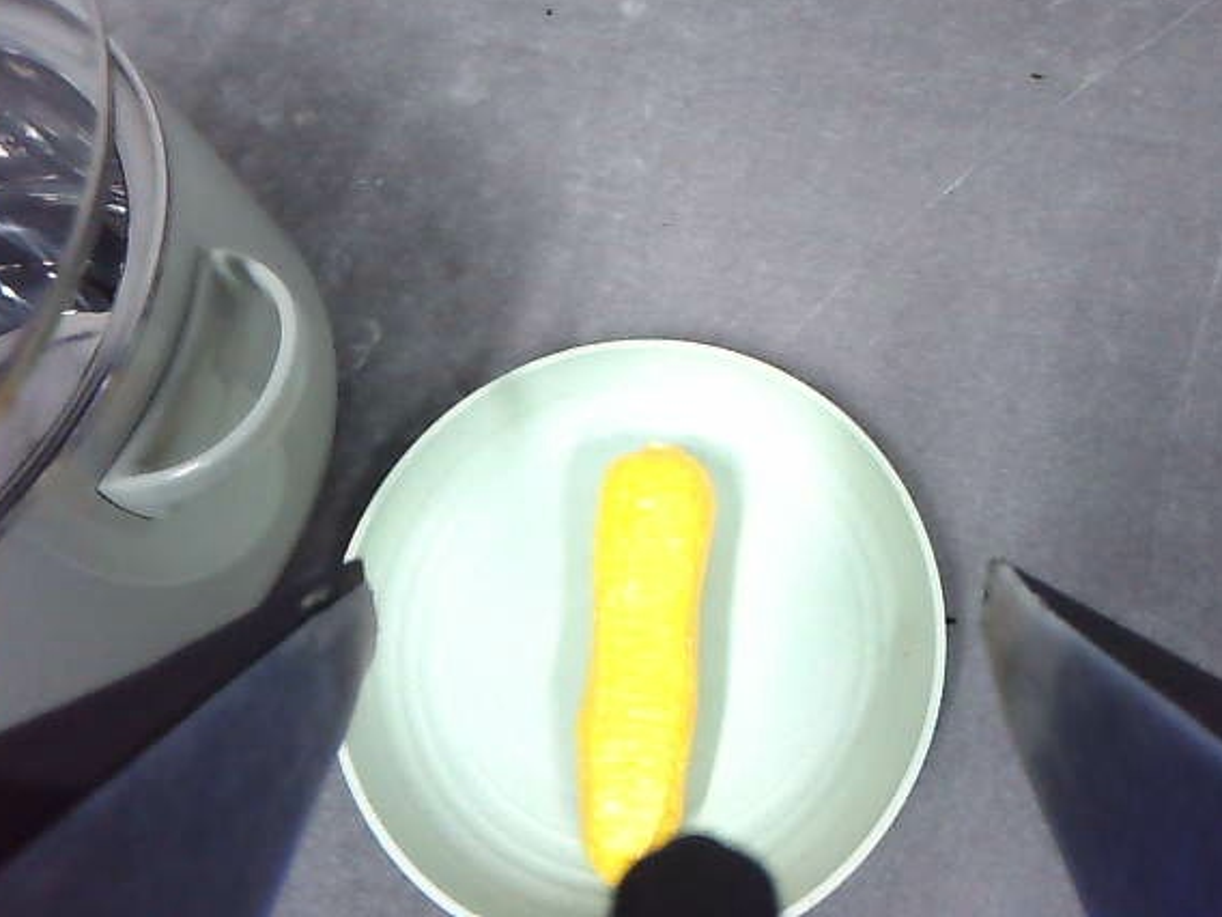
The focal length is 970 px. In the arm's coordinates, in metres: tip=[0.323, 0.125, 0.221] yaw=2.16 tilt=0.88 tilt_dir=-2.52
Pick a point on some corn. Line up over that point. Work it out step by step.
Corn: pixel (644, 640)
Spot straight below the gripper: (700, 785)
Error right in the picture ≈ -0.017 m
Error up in the picture ≈ 0.036 m
Picture right, in the arm's axes = (cos(yaw), sin(yaw)) = (cos(2.16), sin(2.16)) = (-0.556, 0.831)
Picture up, in the arm's axes = (-sin(yaw), cos(yaw)) = (-0.831, -0.556)
Move = error right × picture right + error up × picture up = -0.017 × (-0.556, 0.831) + 0.036 × (-0.831, -0.556) = (-0.020, -0.034) m
Goal = tip + move = (0.323, 0.125) + (-0.020, -0.034) = (0.303, 0.091) m
Distance to move = √((-0.020)² + (-0.034)²) = 0.039 m
Lined up already (within 0.02 m)? 0.039 ≥ 0.02, so no
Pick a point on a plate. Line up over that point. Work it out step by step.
Plate: pixel (835, 530)
Spot straight below the gripper: (700, 785)
Error right in the picture ≈ 0.048 m
Error up in the picture ≈ 0.082 m
Picture right, in the arm's axes = (cos(yaw), sin(yaw)) = (cos(2.16), sin(2.16)) = (-0.556, 0.831)
Picture up, in the arm's axes = (-sin(yaw), cos(yaw)) = (-0.831, -0.556)
Move = error right × picture right + error up × picture up = 0.048 × (-0.556, 0.831) + 0.082 × (-0.831, -0.556) = (-0.095, -0.006) m
Goal = tip + move = (0.323, 0.125) + (-0.095, -0.006) = (0.228, 0.119) m
Distance to move = √((-0.095)² + (-0.006)²) = 0.095 m
Lined up already (within 0.02 m)? 0.095 ≥ 0.02, so no
